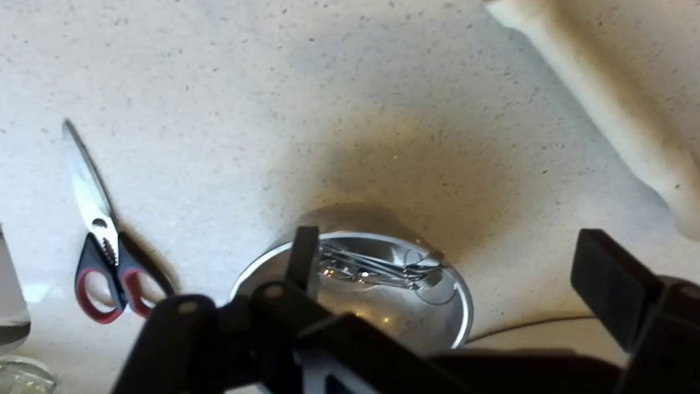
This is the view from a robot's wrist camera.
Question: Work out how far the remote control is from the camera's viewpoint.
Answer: not in view

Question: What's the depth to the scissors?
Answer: 41.4 centimeters

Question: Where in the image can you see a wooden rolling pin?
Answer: (611, 106)

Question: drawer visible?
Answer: nope

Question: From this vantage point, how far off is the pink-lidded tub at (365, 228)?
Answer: pink-lidded tub not visible

